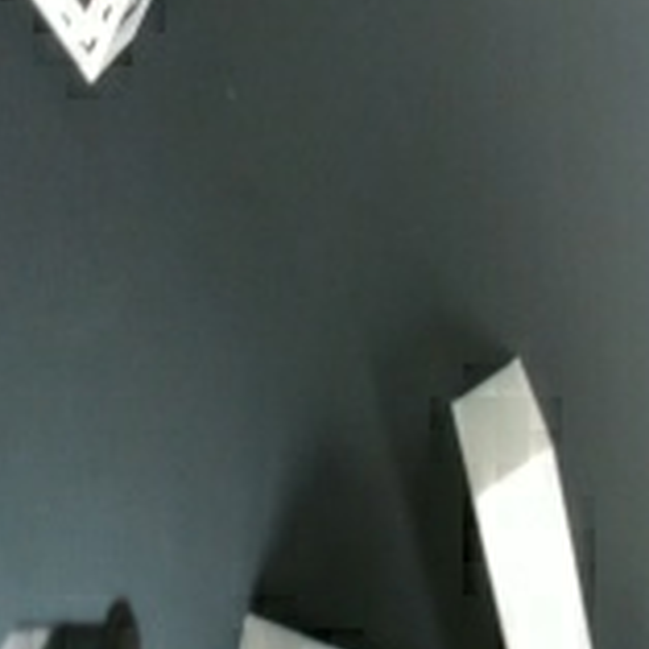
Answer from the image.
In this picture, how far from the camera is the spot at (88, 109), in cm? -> About 16.8 cm.
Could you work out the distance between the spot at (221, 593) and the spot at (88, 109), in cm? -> They're about 8.6 cm apart.
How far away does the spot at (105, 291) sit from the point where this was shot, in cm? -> It's roughly 17.8 cm from the lens.
